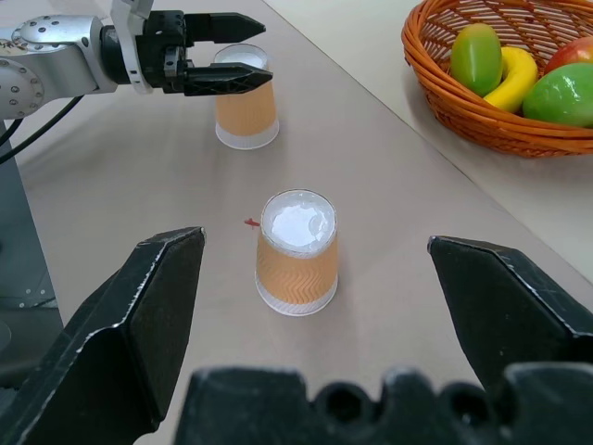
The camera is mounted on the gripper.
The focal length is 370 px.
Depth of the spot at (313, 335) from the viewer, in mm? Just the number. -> 287
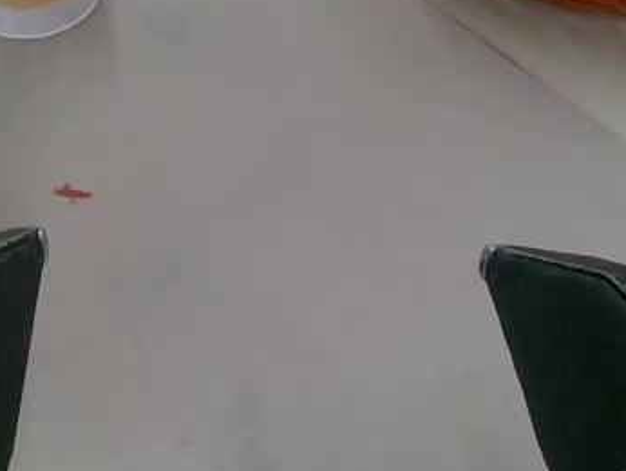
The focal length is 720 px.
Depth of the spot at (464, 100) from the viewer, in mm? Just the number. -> 354
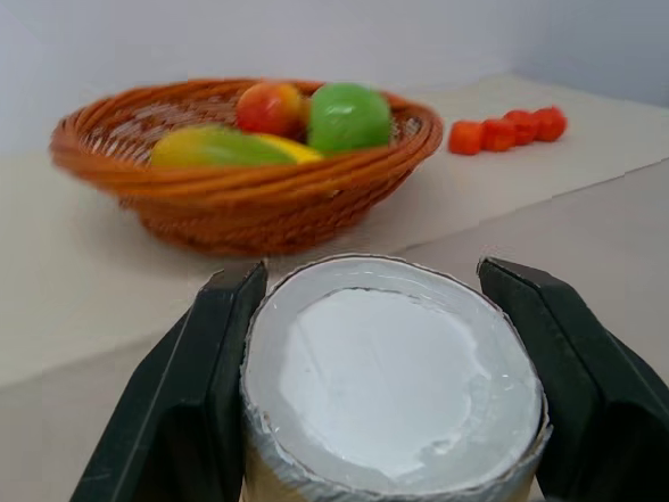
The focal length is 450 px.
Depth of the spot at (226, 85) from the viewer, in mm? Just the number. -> 433
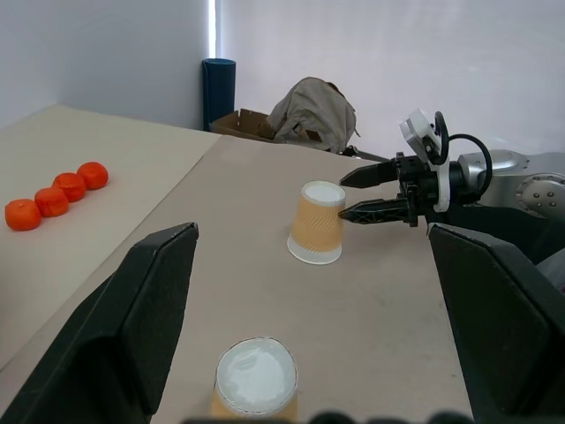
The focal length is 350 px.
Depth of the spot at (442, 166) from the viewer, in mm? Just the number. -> 380
